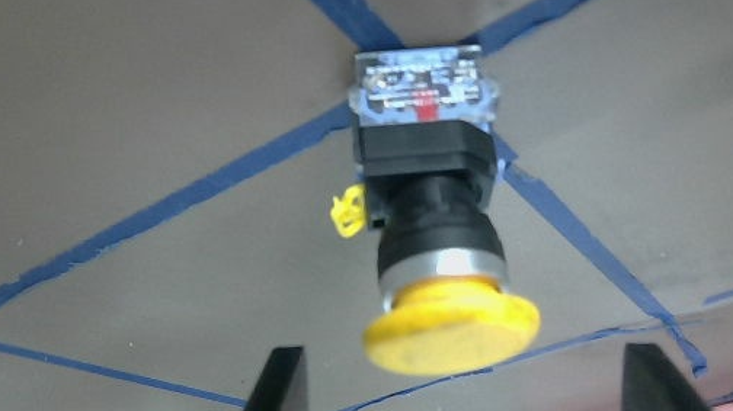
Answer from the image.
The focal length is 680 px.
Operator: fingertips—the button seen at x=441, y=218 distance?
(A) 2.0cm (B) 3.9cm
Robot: B
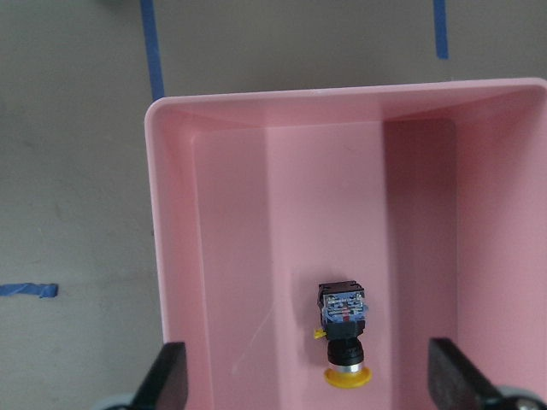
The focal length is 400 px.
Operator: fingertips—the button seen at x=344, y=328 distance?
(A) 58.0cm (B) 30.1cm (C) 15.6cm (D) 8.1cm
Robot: C
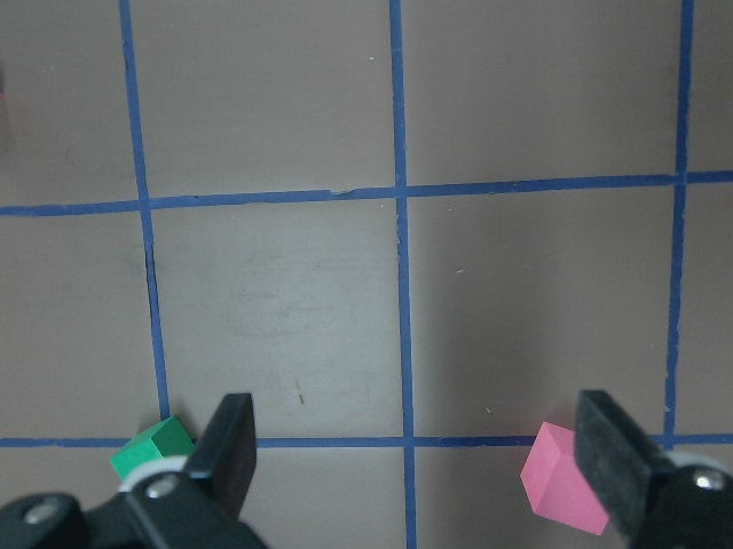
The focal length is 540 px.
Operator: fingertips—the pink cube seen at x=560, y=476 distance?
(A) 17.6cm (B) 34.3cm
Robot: B
